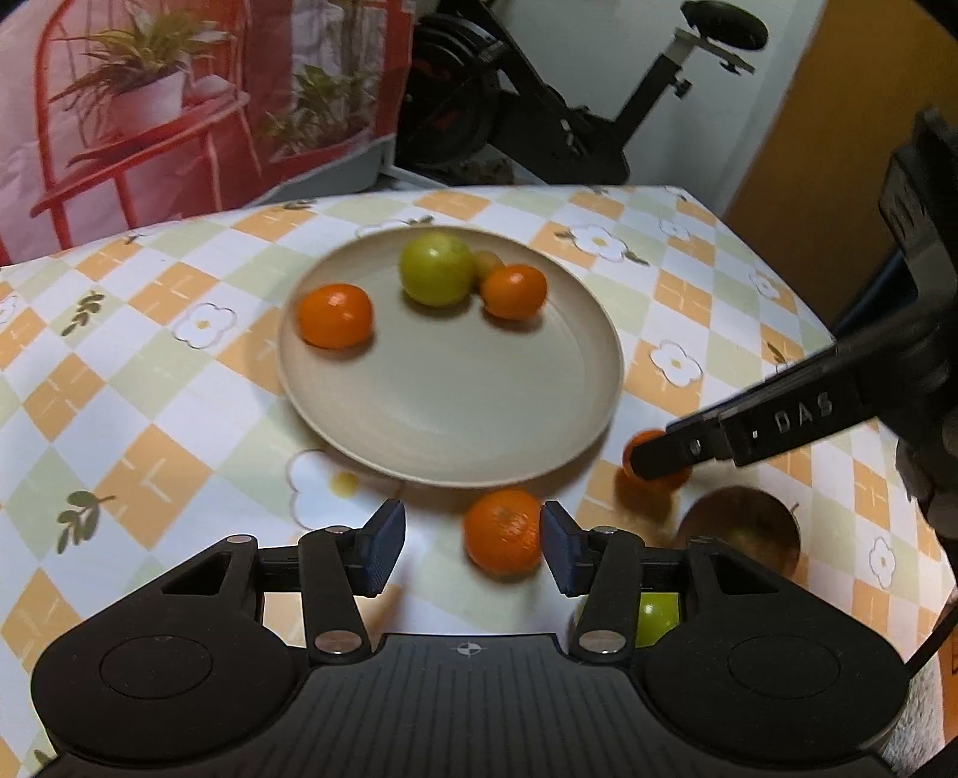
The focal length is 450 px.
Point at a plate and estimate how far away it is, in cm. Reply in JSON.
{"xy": [460, 398], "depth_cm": 24.4}
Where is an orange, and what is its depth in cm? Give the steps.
Pixel: (334, 314)
Endpoints: (335, 283), (335, 349)
Apparent size = 349 − 283 = 66 px
Actual size ≈ 3.6 cm
Distance from the camera = focal length × actual size ÷ apparent size = 450 × 3.6 ÷ 66 = 24.5 cm
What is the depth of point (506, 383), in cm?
25.5
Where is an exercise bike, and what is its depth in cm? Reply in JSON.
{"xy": [457, 109], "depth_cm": 105.6}
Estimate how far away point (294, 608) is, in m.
0.168
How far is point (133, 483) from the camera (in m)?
0.181
